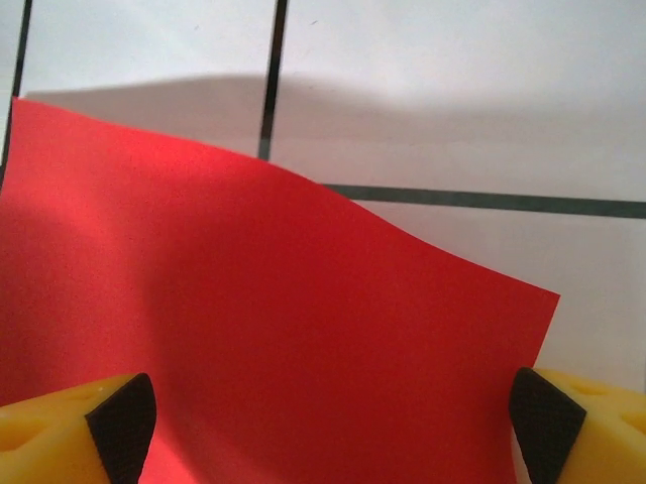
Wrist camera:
point (349, 26) depth estimate: 111 mm
paper position in the image: (274, 333)
distance from camera to point (357, 268): 105 mm
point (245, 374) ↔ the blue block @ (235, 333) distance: not in view
